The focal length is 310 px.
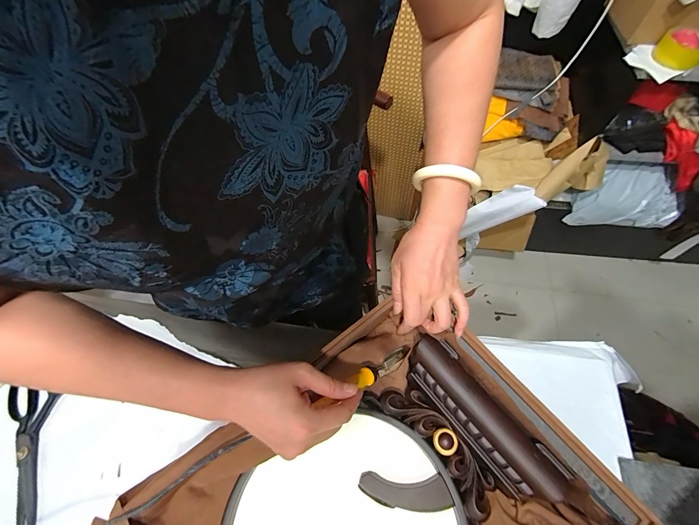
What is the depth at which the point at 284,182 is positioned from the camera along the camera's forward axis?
20.5 cm

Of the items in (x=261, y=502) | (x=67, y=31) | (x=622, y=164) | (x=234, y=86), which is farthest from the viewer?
(x=622, y=164)

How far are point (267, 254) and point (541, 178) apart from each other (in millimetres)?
1013

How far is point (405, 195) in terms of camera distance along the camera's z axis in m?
1.430

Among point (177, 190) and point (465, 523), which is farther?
point (465, 523)

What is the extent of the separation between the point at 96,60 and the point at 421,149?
1.197 meters

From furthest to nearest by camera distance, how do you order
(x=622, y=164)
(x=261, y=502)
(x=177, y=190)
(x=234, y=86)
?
(x=622, y=164), (x=261, y=502), (x=177, y=190), (x=234, y=86)

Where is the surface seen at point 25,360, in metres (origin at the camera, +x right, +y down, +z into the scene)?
(-0.261, 0.079, 0.253)

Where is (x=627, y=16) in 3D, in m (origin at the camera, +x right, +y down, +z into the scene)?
(0.673, -0.597, 0.760)

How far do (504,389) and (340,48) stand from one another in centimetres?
38.3

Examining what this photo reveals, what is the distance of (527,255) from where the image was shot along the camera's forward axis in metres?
1.463

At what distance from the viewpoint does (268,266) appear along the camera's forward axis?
290mm

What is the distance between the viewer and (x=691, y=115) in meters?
0.868

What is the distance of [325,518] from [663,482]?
457mm

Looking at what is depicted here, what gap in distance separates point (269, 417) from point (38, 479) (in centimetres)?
48.3

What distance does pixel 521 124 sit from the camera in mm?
1020

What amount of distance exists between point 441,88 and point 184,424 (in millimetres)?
595

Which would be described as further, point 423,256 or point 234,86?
point 423,256

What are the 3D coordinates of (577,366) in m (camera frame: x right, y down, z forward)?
(0.377, 0.171, 0.519)

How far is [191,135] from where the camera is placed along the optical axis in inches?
6.48

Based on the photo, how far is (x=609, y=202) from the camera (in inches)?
42.21

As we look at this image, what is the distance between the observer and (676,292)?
144.0 cm

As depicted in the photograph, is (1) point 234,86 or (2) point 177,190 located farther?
(2) point 177,190
